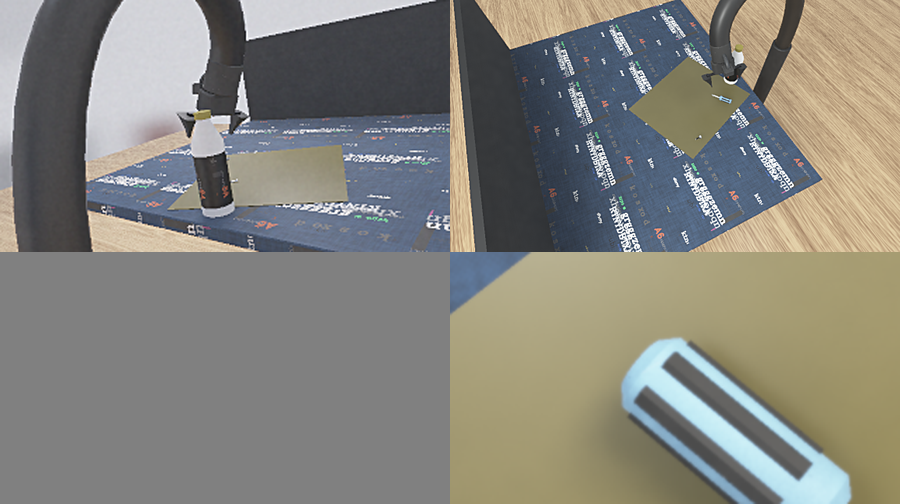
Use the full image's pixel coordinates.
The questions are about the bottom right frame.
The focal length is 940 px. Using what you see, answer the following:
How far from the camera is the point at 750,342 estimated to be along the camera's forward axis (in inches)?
7.93

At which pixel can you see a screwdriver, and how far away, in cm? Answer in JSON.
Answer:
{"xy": [762, 464], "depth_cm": 18.2}

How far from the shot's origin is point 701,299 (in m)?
0.204

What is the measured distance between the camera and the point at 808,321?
0.652 ft

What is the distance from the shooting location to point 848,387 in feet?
0.647

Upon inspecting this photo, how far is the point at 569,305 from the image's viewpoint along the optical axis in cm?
21.0

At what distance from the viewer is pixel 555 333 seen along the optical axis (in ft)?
0.692
